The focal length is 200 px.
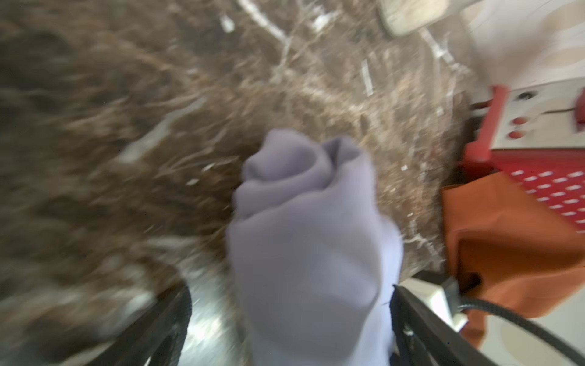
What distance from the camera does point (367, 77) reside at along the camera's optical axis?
0.17 m

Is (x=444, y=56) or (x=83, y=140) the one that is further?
(x=444, y=56)

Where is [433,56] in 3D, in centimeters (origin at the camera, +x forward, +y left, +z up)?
(24.6, -17.3, 14.2)

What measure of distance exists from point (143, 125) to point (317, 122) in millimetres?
98

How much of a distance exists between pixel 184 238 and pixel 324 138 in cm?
10.4

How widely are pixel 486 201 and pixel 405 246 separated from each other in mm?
144

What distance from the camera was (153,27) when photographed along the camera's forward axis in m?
0.08

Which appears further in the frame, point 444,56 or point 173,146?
point 444,56

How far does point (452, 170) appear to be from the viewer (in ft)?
1.07

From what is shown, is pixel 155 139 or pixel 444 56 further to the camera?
pixel 444 56

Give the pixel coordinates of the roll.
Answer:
(304, 237)

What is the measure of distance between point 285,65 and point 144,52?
7.0 cm

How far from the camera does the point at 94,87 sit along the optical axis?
0.07 metres

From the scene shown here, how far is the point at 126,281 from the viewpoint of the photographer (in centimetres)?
8.3

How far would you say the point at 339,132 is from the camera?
154 mm

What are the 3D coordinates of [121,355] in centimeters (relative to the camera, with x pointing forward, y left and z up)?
(6.0, 4.9, -4.7)

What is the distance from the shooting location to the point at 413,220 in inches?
9.89

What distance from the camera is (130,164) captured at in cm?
8.1
